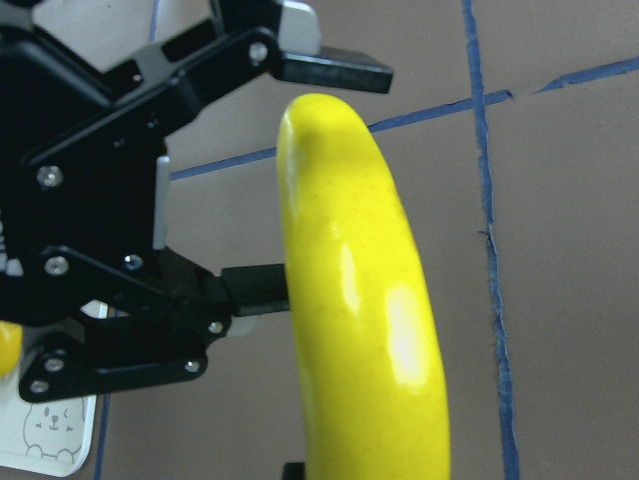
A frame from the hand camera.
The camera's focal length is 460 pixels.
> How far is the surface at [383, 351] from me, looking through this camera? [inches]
Its depth is about 4.2 inches.
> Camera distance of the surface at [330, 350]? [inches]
I'd say 4.4 inches.
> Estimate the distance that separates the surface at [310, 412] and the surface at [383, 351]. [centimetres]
Looks like 2.7 centimetres.
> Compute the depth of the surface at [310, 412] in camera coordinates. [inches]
About 4.6 inches from the camera.
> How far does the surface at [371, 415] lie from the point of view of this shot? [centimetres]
Maybe 10.6 centimetres.
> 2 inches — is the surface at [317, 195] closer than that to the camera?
Nope
